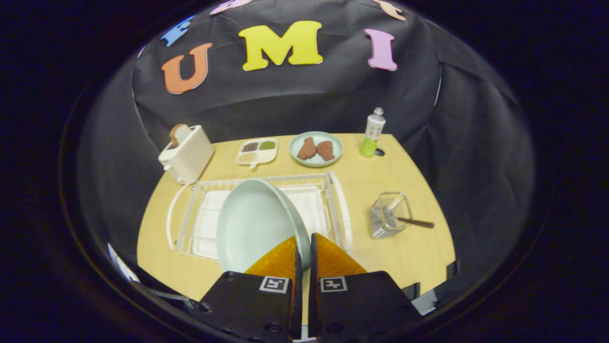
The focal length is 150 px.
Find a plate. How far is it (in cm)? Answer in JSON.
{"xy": [320, 136], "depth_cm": 63.6}
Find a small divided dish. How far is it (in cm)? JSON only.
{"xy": [257, 153], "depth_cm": 59.6}
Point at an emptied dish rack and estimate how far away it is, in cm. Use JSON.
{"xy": [314, 189], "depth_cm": 44.7}
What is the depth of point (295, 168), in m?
0.540
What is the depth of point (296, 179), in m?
0.430
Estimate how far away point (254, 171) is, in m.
0.527
